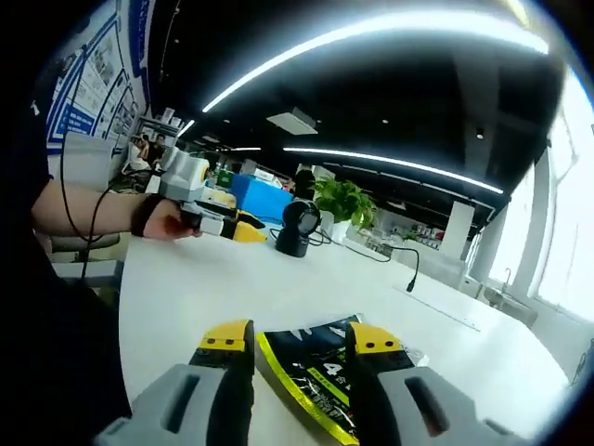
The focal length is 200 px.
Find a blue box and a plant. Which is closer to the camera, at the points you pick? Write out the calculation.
Blue box: at (261, 199), depth ~ 73.3 cm
Plant: at (343, 199), depth ~ 90.3 cm
Comparison: 73.3 < 90.3
Closer to the camera: blue box
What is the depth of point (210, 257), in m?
0.284
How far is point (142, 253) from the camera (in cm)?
19.2
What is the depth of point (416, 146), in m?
3.069
